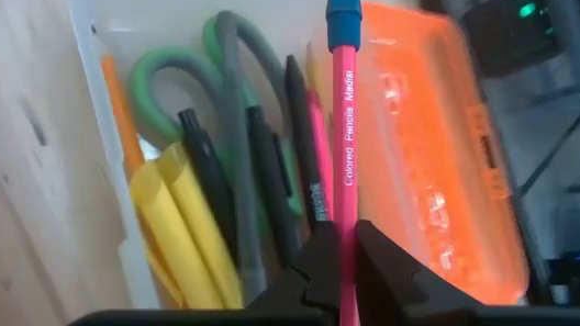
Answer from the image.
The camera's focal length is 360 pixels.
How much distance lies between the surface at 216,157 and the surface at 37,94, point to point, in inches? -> 2.6
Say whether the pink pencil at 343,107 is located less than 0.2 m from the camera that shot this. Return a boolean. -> True
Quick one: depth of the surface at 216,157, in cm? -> 14.3
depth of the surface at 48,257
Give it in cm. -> 12.2
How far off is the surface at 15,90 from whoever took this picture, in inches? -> 5.0
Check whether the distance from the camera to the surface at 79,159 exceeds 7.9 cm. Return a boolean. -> True
